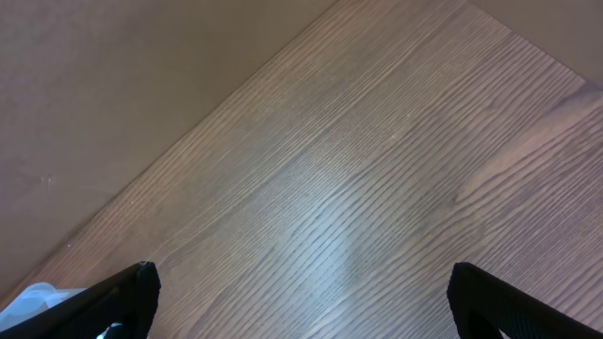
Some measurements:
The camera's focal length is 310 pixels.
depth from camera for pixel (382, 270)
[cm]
It's roughly 42.9 cm from the lens.
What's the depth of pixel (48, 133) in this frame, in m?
I'd estimate 0.371 m.
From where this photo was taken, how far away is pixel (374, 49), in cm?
Pixel (374, 49) sits about 51.2 cm away.
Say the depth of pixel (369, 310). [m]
About 0.419 m.
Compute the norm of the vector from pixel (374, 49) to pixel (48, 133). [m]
Approximately 0.483 m.
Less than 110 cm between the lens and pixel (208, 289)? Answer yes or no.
yes
